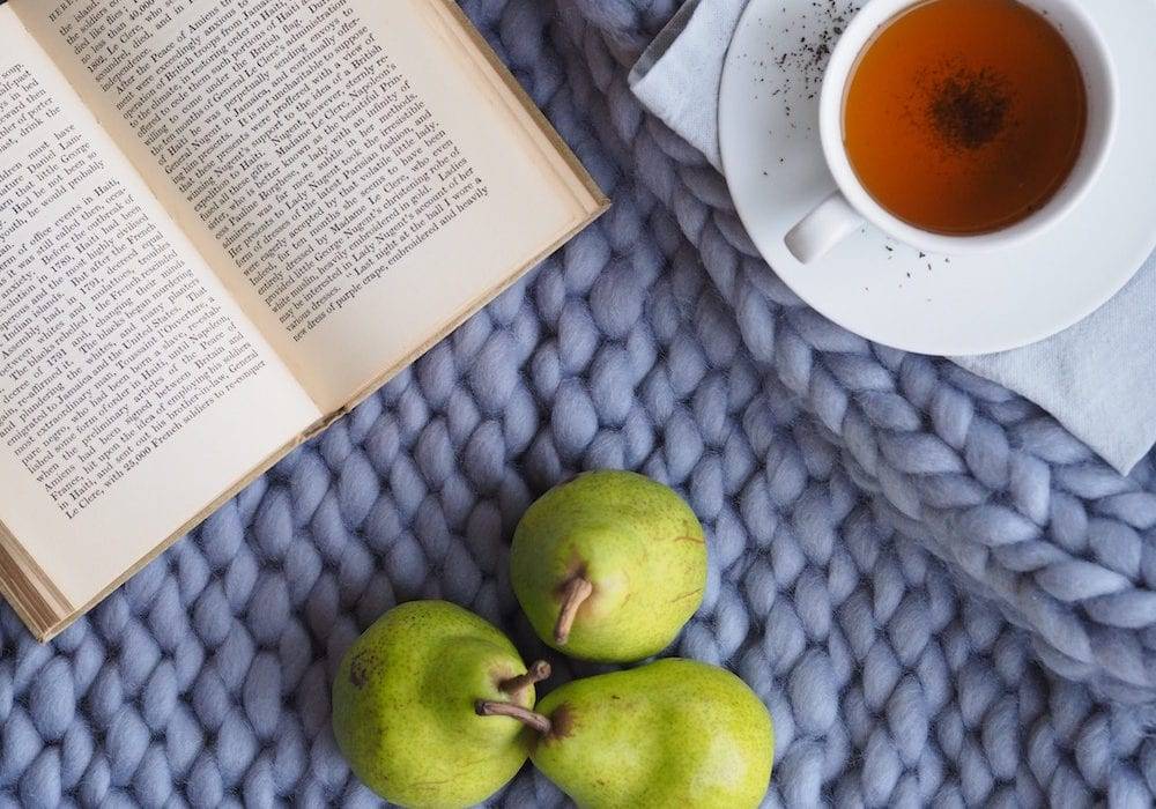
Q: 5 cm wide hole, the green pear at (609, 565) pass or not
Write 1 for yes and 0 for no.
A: 0
